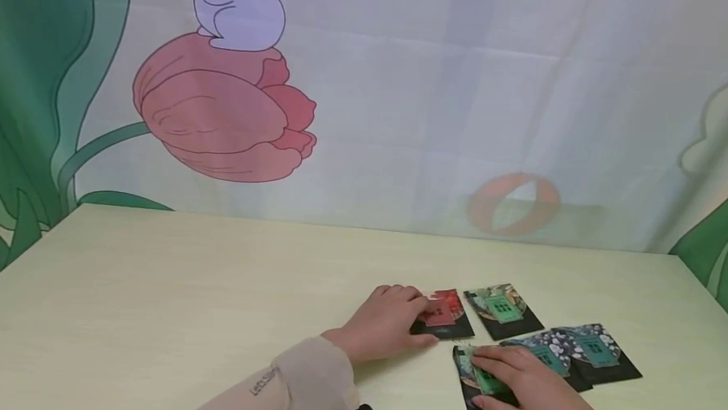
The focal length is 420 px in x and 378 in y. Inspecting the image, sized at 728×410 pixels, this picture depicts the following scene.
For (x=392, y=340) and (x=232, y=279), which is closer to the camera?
(x=392, y=340)

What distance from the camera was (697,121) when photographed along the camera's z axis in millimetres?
539

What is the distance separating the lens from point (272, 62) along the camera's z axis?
53.9 centimetres

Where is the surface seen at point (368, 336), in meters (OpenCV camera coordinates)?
(0.005, 0.155, 0.445)

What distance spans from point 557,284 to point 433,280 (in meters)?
0.196

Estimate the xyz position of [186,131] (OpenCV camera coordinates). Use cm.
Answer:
(-24.6, -11.3, 61.5)

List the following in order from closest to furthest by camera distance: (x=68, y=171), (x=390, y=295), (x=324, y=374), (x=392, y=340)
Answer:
(x=324, y=374), (x=392, y=340), (x=390, y=295), (x=68, y=171)

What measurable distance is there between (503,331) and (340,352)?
0.236 metres

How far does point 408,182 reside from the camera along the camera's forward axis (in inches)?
24.96

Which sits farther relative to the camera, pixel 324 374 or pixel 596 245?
pixel 596 245

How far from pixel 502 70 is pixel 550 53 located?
0.060 meters

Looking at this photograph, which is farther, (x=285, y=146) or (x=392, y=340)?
(x=285, y=146)

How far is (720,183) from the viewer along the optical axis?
590 millimetres

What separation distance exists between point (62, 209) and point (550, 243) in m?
0.777

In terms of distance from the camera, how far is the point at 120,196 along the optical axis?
71.3 centimetres

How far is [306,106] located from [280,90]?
0.040 m

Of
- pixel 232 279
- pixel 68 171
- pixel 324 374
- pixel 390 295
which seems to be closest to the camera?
pixel 324 374

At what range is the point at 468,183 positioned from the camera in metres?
0.622

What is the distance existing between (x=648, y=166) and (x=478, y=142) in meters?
0.262

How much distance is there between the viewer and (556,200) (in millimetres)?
625

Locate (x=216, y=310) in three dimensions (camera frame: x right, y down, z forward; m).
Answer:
(-0.175, 0.140, 0.520)

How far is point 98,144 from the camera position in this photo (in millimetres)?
648

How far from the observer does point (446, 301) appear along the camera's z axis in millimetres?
562
